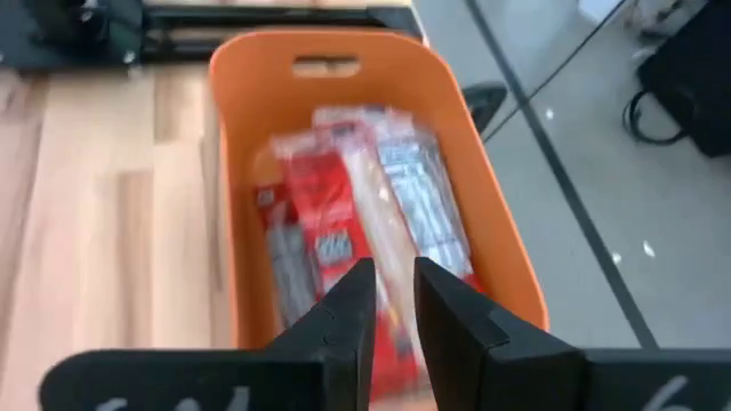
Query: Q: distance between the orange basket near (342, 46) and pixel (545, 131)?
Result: 171 centimetres
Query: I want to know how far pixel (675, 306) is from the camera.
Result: 145 centimetres
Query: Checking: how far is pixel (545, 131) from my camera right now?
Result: 175 centimetres
